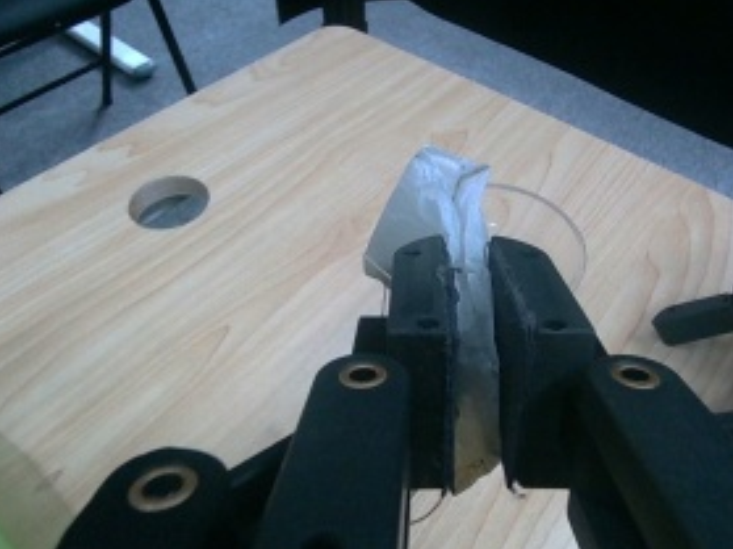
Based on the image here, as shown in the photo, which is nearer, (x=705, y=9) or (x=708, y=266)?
(x=708, y=266)

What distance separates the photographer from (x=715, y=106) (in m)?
1.161

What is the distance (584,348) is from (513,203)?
1.024ft

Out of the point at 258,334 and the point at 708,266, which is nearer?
the point at 258,334

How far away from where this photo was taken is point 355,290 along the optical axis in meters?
0.330

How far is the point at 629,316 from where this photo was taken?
1.032 feet

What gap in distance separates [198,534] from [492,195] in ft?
1.148

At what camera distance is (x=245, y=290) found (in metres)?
0.331

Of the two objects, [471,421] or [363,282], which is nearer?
[471,421]

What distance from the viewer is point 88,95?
1505mm

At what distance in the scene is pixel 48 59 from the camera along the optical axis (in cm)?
162.8

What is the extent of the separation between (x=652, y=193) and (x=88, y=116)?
142.0 cm

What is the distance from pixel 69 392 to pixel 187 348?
0.058 m

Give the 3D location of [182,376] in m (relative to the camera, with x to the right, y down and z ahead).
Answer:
(-0.092, 0.052, 0.296)

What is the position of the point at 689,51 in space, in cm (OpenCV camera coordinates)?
(67.4, -46.7, 112.7)

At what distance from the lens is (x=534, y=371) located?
78 millimetres

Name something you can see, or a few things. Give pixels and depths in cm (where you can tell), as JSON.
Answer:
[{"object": "clear cup", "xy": [539, 221]}, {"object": "silvery packet", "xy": [442, 221], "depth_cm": 11.8}]

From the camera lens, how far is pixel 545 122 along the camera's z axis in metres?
0.434
